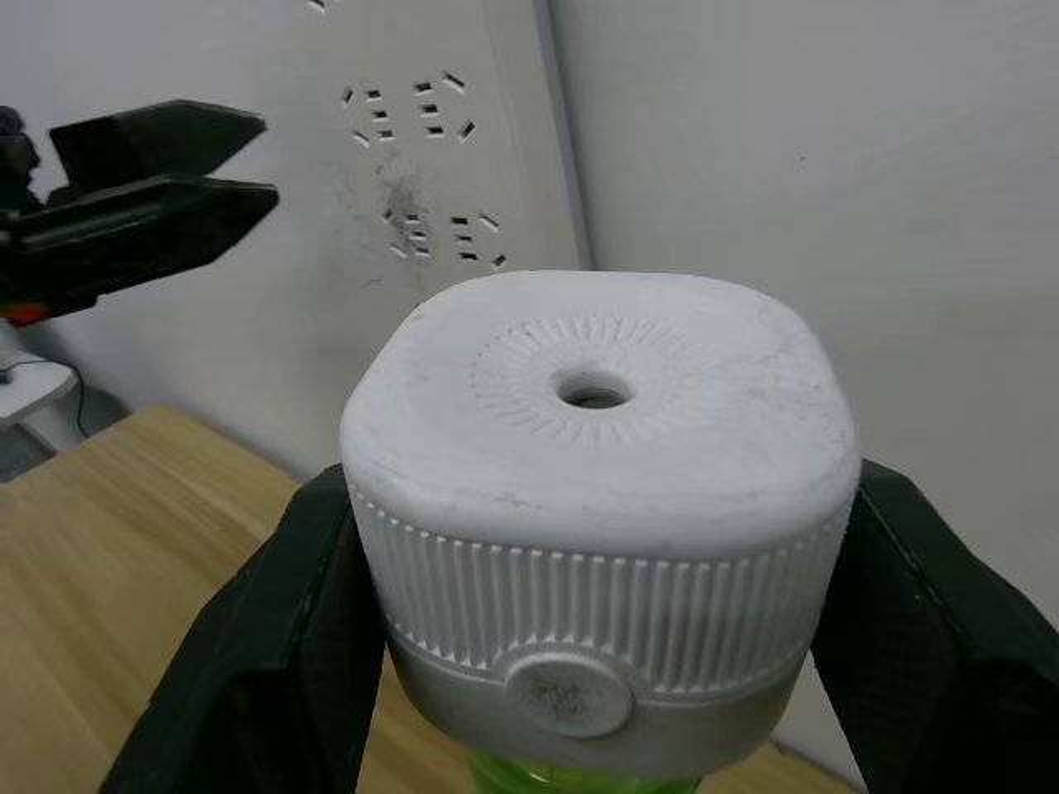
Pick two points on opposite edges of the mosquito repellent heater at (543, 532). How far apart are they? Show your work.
Physical span ≈ 5.0 cm
Edge pixels: (359, 532), (844, 532)
Span in pixels = 844 - 359 = 485 px
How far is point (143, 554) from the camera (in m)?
0.495
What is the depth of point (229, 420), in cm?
57.0
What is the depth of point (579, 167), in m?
0.210
